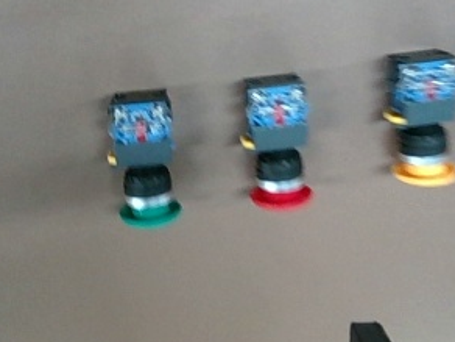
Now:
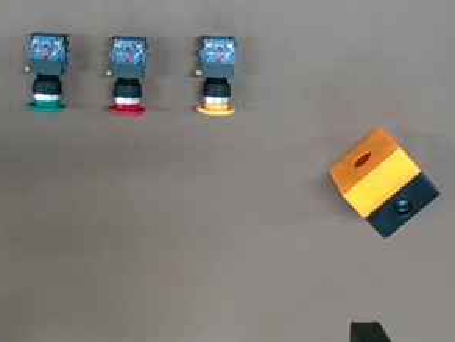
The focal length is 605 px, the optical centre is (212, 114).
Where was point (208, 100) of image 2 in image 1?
[412, 161]
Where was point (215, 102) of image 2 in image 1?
[426, 163]
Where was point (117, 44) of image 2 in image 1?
[258, 95]
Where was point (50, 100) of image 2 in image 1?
[157, 205]
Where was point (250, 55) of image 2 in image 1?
out of view
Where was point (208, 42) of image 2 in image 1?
[408, 70]
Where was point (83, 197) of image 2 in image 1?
[222, 329]
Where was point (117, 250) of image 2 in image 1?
out of view
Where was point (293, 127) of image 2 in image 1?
out of view
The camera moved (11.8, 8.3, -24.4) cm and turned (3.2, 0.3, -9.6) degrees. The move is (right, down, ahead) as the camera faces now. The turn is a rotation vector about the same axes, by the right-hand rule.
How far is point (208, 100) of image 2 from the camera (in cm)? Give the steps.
Match in image 1: (412, 161)
Lens distortion: small
Corrected for the turn = (412, 161) rotated by (-3.2, -0.3, 9.6) degrees = (396, 228)
Disparity in x = 396 − 208 = 188 px
Pixels from centre = 396 − 212 = 184 px
Depth = (focal length × move right − pixels from centre × move ahead) ÷ disparity = (605 × 11.8 − 184 × (-24.4)) ÷ 188 = (7139 − (-4489.6)) ÷ 188 = 11628.6 ÷ 188 = 61.9 cm
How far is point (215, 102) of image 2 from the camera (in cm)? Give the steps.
Match in image 1: (426, 163)
Lens distortion: small
Corrected for the turn = (426, 163) rotated by (-3.2, -0.3, 9.6) degrees = (410, 232)
Disparity in x = 410 − 215 = 195 px
Pixels from centre = 410 − 212 = 198 px
Depth = (focal length × move right − pixels from centre × move ahead) ÷ disparity = (605 × 11.8 − 198 × (-24.4)) ÷ 195 = (7139 − (-4831.2)) ÷ 195 = 11970.2 ÷ 195 = 61.4 cm
